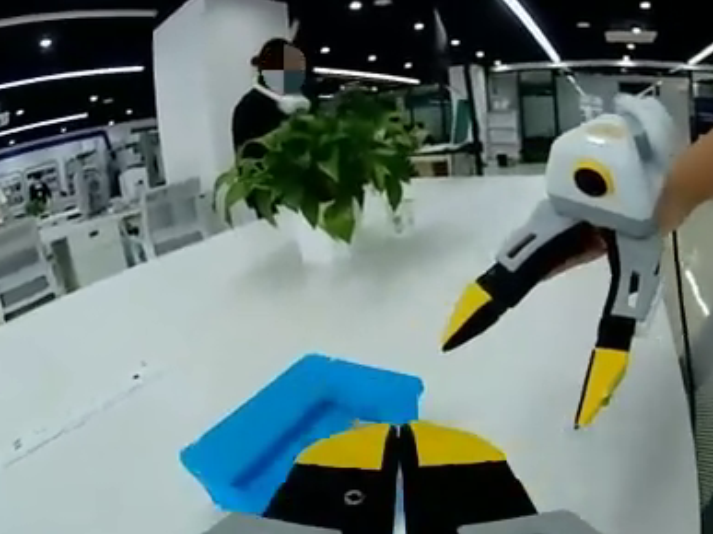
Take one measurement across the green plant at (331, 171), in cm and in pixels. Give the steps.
True span ~ 33.9 cm
Endpoints: (262, 217), (405, 122)
Span in pixels = sqrt((405 - 262)**2 + (217 - 122)**2) = 172 px
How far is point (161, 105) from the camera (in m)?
3.20
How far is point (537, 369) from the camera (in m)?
0.38
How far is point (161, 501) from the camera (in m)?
0.22
